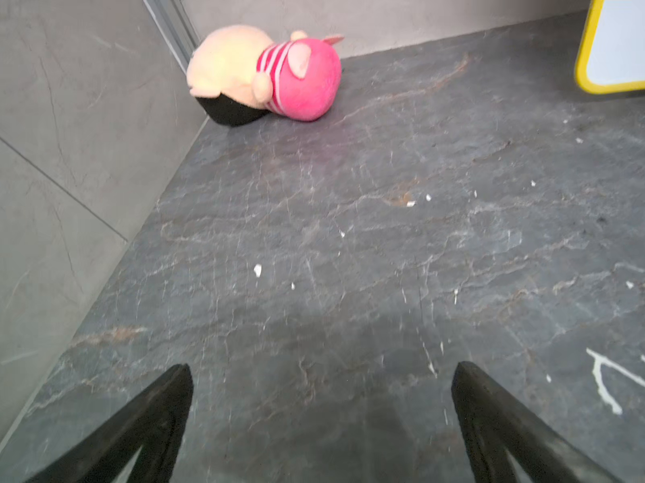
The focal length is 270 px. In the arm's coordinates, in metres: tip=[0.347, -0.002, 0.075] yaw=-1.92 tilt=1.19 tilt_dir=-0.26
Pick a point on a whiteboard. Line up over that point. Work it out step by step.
Whiteboard: pixel (632, 62)
Spot straight below the gripper: (348, 415)
Error right in the picture: about 0.231 m
Error up in the picture: about 0.192 m
Picture right, in the arm's axes = (cos(yaw), sin(yaw)) = (cos(-1.92), sin(-1.92)) = (-0.342, -0.940)
Picture up, in the arm's axes = (-sin(yaw), cos(yaw)) = (0.940, -0.342)
Move = error right * picture right + error up * picture up = 0.231 * (-0.342, -0.940) + 0.192 * (0.940, -0.342) = (0.101, -0.283) m
New position = tip + move = (0.347, -0.002) + (0.101, -0.283) = (0.448, -0.285) m
Distance to move = sqrt(0.101^2 + (-0.283)^2) = 0.300 m
Lined up before moving (within 0.02 m)? 0.300 >= 0.02, so no
